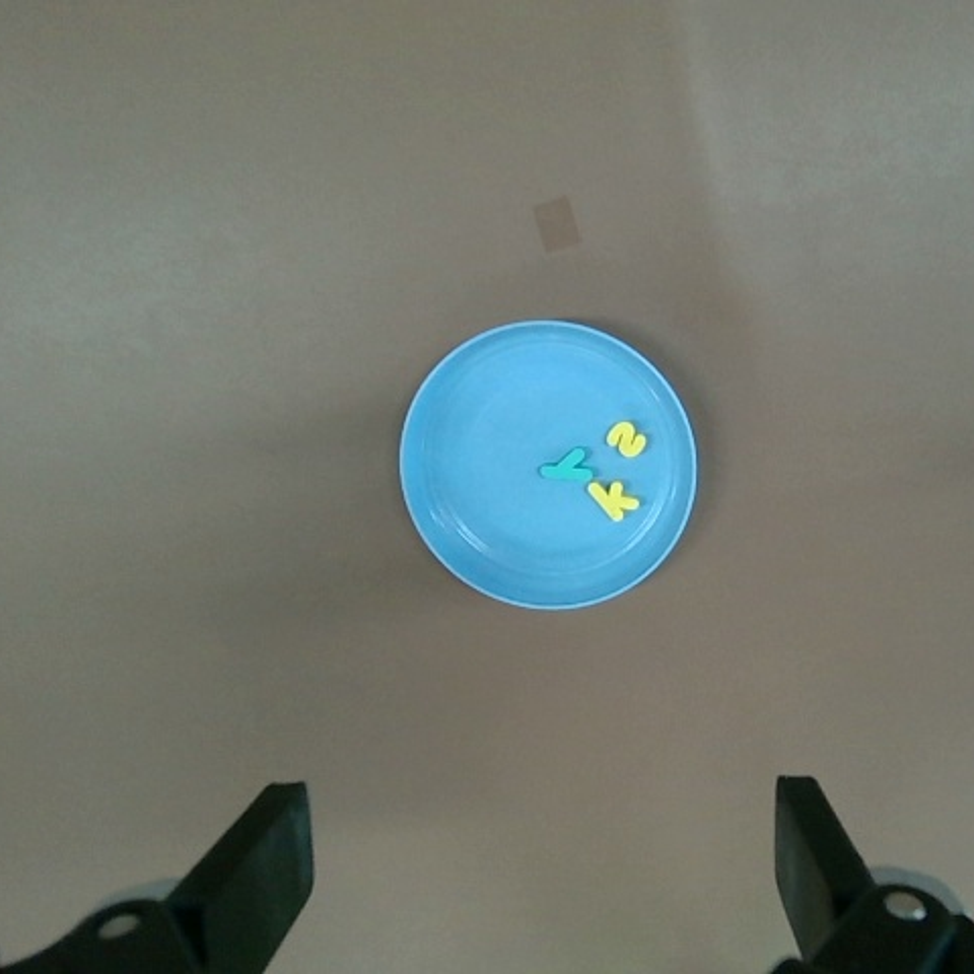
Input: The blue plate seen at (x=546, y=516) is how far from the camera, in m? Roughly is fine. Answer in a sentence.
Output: The estimated depth of the blue plate from the camera is 0.55 meters.
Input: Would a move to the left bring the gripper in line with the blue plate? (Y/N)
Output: Y.
